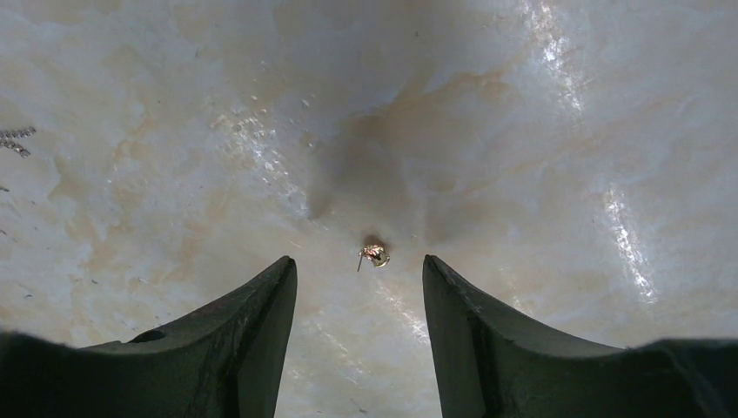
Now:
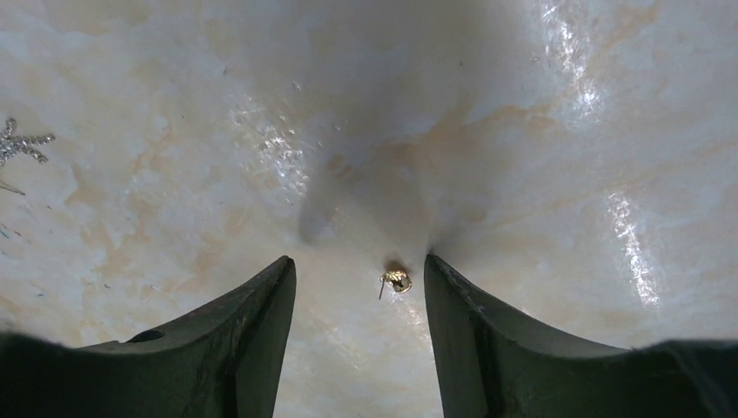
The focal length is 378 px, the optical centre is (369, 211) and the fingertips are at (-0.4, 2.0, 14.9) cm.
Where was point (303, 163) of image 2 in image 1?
[277, 141]
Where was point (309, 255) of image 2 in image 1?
[290, 236]
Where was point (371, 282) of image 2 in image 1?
[351, 259]
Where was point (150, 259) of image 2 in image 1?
[136, 251]
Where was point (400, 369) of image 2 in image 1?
[388, 349]
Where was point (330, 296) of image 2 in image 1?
[314, 277]
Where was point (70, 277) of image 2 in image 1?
[58, 274]
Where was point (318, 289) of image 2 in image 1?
[302, 270]
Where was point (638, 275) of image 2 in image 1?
[602, 235]
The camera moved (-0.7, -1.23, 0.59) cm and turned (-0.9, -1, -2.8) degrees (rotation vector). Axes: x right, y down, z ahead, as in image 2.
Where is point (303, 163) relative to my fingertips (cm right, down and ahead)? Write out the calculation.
Same point in image 1: (277, 141)
Lens distortion: small
Without the rotation = (277, 141) rotated by (0.9, 1, 2.8) degrees = (287, 131)
Disparity in y = 131 - 163 = -32 px
Pixels from centre = 131 - 211 = -80 px
Depth = (focal length · move down - pixels from centre · move ahead) / disparity = (378 · (-1.23) - (-80) · 0.59) / (-32) = (-464.94 - (-47.2)) / (-32) = -417.74 / (-32) = 13.1 cm
Right of the camera = (x - centre x) · depth / focal length = (303 - 369) · 13.1 / 378 = -2.3 cm
Down from the camera = (y - centre y) · depth / focal length = (163 - 211) · 13.1 / 378 = -1.7 cm
Offset = (right, down, depth) - fingertips = (-2.3, -1.7, 13.1) - (-0.4, 2.0, 14.9) = (-1.9, -3.7, -1.8) cm
Would closing now pinch that exact spot? no
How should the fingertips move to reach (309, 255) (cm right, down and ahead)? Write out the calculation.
Same point in image 1: (290, 236)
Lens distortion: small
Without the rotation = (290, 236) rotated by (0.9, 1, 2.8) degrees = (296, 226)
Disparity in y = 226 - 255 = -29 px
Pixels from centre = 226 - 211 = 15 px
Depth = (focal length · move down - pixels from centre · move ahead) / disparity = (378 · (-1.23) - 15 · 0.59) / (-29) = (-464.94 - 8.85) / (-29) = -473.79 / (-29) = 16.3 cm
Right of the camera = (x - centre x) · depth / focal length = (309 - 369) · 16.3 / 378 = -2.6 cm
Down from the camera = (y - centre y) · depth / focal length = (255 - 211) · 16.3 / 378 = 1.9 cm
Offset = (right, down, depth) - fingertips = (-2.6, 1.9, 16.3) - (-0.4, 2.0, 14.9) = (-2.2, -0.1, 1.4) cm
Would closing now pinch that exact spot? maybe
